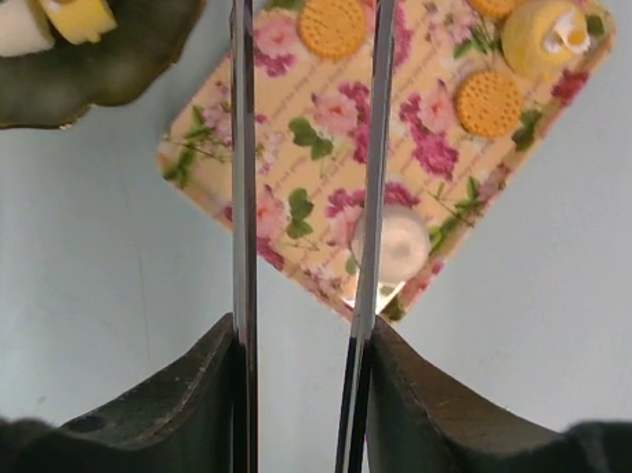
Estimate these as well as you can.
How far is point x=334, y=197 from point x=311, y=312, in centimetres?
8.6 cm

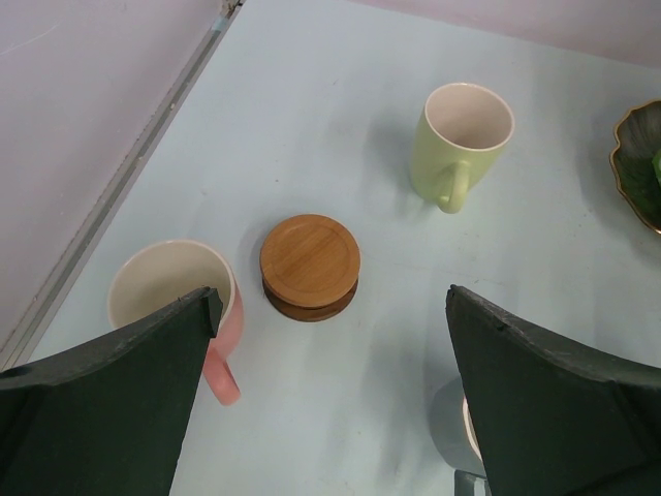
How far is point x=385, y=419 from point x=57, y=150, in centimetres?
40.0 cm

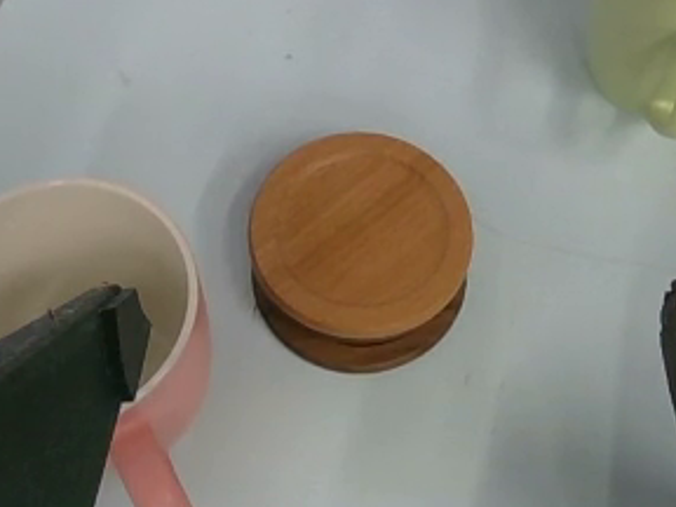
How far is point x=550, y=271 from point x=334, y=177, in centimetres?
10.3 cm

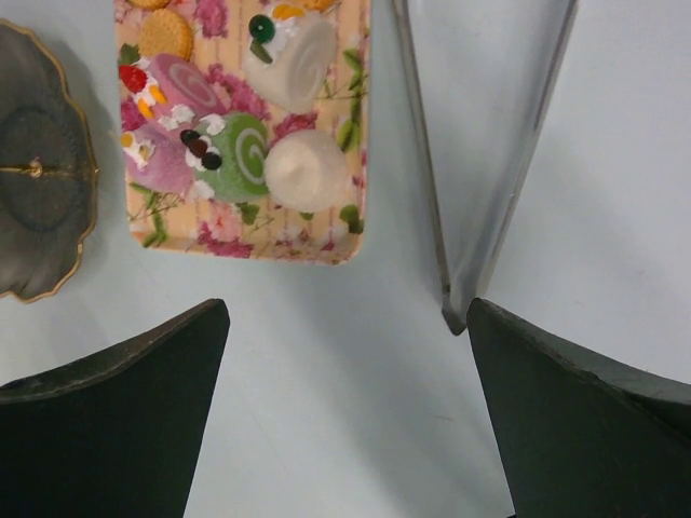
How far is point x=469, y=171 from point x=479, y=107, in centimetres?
3.8 cm

